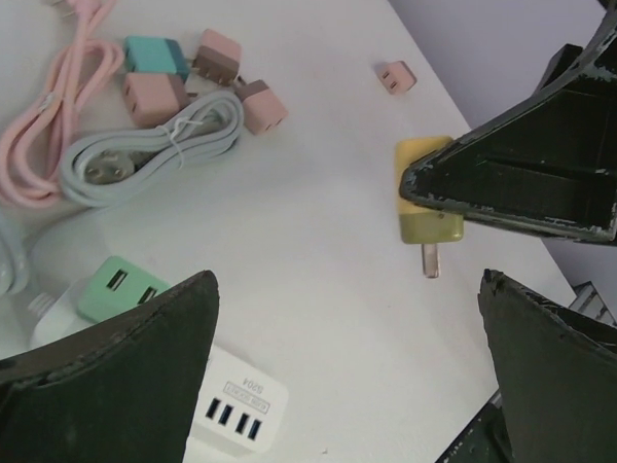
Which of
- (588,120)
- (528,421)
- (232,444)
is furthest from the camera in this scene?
(232,444)

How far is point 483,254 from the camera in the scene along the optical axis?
1.877 ft

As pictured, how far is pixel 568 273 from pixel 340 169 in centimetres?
48.2

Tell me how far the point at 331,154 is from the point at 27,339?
0.330 metres

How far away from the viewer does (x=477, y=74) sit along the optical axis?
2.416 ft

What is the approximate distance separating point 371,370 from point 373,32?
53.3 cm

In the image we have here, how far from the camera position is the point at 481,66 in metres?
0.727

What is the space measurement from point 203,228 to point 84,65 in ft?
0.524

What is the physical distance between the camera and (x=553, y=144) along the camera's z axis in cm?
16.3

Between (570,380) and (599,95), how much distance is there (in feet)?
0.417

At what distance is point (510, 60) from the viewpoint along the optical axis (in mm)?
692

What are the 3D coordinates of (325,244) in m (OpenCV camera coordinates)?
(0.018, 0.013, 0.436)

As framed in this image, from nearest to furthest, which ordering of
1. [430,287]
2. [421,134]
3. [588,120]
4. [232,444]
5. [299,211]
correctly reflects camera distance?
1. [588,120]
2. [232,444]
3. [299,211]
4. [430,287]
5. [421,134]

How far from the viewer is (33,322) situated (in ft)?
0.936

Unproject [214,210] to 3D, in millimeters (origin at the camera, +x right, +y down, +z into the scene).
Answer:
(-79, -18, 388)

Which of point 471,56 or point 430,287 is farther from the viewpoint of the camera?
point 471,56

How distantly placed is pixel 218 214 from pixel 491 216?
0.266 meters

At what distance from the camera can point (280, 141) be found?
1.534ft

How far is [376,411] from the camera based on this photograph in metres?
0.379

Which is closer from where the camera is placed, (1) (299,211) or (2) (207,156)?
(2) (207,156)

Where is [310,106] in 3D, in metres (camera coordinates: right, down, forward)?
(0.003, -0.147, 0.520)

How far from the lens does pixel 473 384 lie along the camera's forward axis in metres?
0.453

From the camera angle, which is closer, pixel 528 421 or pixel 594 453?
pixel 594 453
